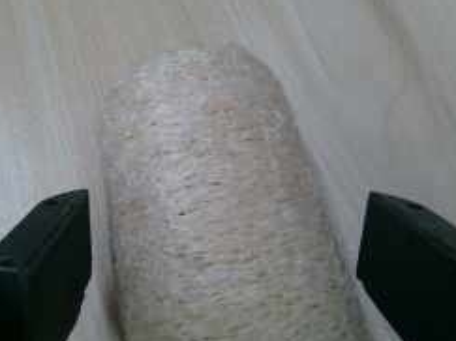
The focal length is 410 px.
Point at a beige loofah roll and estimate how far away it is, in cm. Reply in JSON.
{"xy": [248, 336], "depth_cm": 6.4}
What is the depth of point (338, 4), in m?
0.141
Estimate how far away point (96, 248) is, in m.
0.117
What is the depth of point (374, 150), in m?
0.125
